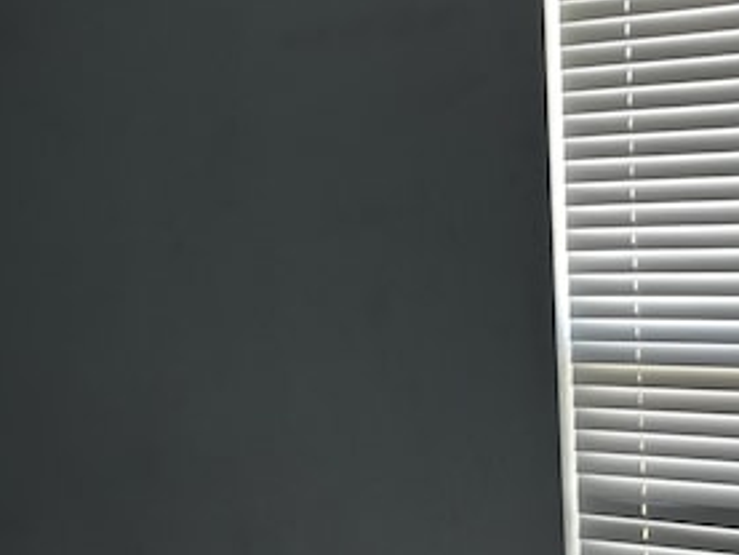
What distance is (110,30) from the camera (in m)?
3.22

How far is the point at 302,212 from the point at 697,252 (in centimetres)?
87

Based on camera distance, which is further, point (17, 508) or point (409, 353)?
point (17, 508)

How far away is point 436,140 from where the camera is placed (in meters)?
2.84

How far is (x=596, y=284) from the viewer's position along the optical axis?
276 cm

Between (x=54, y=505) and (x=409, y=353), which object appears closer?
(x=409, y=353)

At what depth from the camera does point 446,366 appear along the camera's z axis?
9.46 feet

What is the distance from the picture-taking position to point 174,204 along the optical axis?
317cm

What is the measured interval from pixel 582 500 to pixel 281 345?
0.75 meters

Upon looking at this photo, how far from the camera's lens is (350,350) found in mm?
2985

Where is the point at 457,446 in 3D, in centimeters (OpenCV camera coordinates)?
(18, 36, 289)

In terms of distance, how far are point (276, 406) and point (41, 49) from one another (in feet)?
3.58

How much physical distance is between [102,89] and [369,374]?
0.98m

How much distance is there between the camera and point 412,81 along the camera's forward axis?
2858 millimetres

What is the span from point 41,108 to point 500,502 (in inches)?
59.2

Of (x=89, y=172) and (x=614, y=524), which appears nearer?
(x=614, y=524)

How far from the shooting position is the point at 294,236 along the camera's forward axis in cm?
303

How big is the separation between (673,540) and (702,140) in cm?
79

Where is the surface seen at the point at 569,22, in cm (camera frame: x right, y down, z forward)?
(40, -51, 273)

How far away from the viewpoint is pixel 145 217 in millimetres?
3218

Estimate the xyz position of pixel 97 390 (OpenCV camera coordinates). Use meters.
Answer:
(-0.69, 0.29, 3.33)
